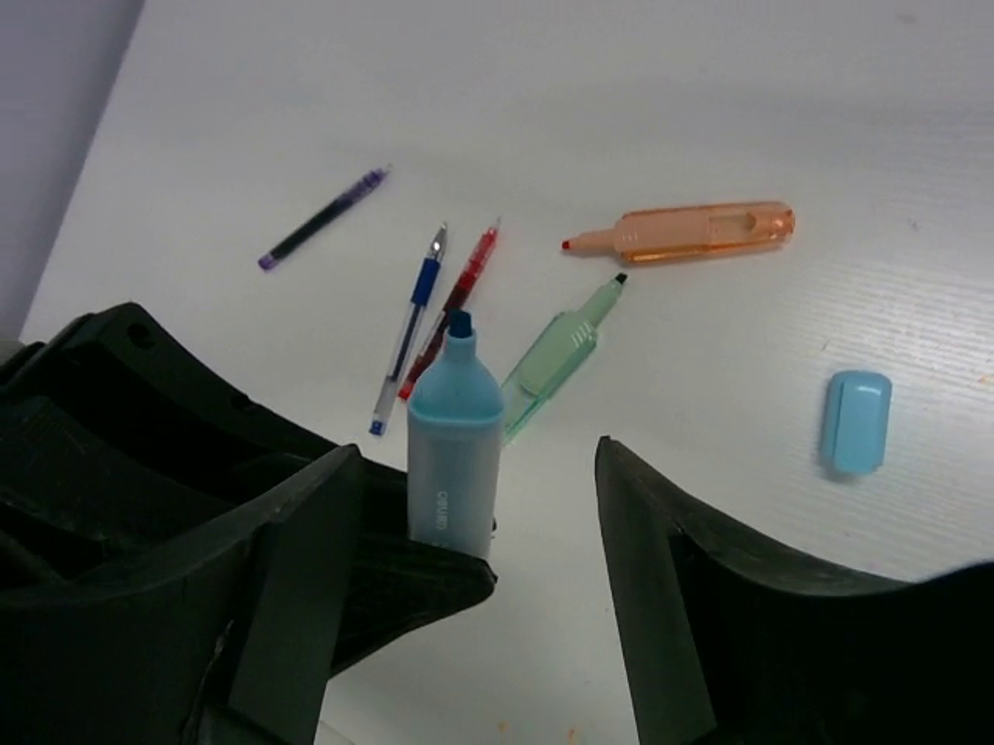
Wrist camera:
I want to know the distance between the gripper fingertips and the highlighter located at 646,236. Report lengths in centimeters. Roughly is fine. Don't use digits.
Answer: twenty-one centimetres
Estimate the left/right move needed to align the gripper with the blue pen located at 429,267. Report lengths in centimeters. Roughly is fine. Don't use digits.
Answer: left four centimetres
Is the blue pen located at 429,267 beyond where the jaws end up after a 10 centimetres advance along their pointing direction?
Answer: yes
